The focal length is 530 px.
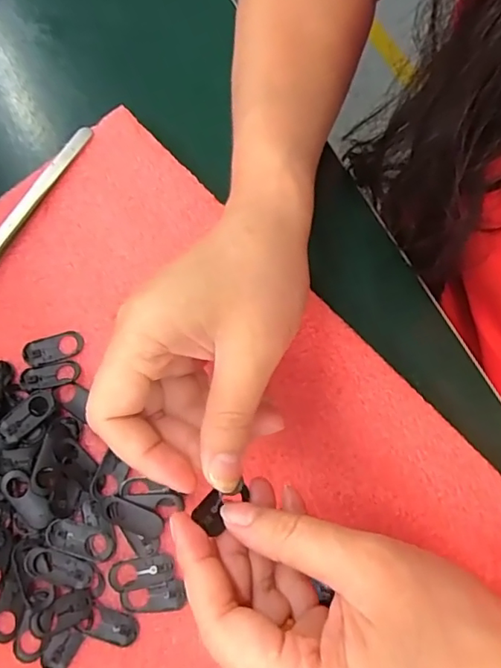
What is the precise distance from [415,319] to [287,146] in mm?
121

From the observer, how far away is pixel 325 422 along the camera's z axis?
0.265 m

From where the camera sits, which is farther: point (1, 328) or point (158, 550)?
point (1, 328)

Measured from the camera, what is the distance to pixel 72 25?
35.0 centimetres

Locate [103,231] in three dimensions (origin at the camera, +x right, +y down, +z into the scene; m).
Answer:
(-0.083, -0.057, 0.297)

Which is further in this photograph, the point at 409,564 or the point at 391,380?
the point at 391,380

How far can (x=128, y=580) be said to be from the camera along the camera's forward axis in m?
0.243

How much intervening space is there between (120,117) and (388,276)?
182 mm

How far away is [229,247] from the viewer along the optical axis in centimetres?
20.3

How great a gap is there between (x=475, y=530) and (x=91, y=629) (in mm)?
185

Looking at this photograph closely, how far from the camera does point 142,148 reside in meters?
0.311

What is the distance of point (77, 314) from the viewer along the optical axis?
0.929ft

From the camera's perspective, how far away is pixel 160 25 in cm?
36.3

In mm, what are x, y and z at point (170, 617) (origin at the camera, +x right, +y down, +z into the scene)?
(-37, 132, 240)

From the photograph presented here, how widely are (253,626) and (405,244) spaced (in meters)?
0.208

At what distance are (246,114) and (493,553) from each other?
0.232 metres

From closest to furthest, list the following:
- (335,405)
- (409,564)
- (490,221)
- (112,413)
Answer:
(409,564) → (112,413) → (490,221) → (335,405)

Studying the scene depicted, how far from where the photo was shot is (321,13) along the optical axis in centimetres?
27.5

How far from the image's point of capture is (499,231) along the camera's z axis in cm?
22.9

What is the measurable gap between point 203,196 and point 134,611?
21.7cm

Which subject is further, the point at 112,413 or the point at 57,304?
the point at 57,304

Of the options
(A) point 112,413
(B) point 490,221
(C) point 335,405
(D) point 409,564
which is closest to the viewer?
(D) point 409,564

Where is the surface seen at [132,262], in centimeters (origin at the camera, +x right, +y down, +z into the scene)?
(-6.5, -3.9, 29.1)
